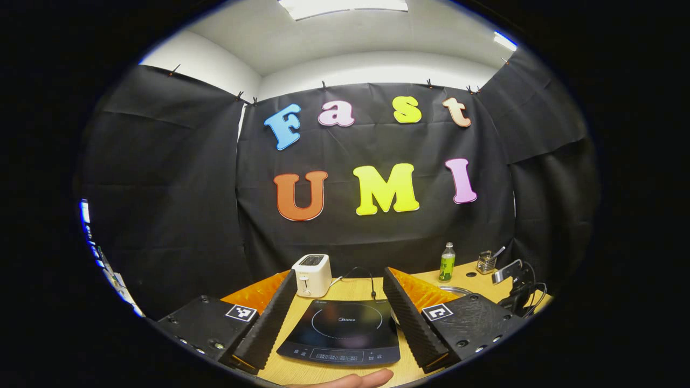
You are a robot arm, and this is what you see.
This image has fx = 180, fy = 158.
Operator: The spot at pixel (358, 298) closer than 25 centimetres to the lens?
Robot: no
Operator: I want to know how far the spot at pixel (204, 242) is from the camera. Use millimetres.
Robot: approximately 621 millimetres
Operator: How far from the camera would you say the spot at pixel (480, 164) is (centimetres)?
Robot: approximately 78.0 centimetres
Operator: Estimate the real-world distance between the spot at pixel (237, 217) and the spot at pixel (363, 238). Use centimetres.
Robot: approximately 73.1 centimetres
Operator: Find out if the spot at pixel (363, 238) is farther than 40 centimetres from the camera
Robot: yes
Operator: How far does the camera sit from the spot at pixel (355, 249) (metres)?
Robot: approximately 0.856 metres
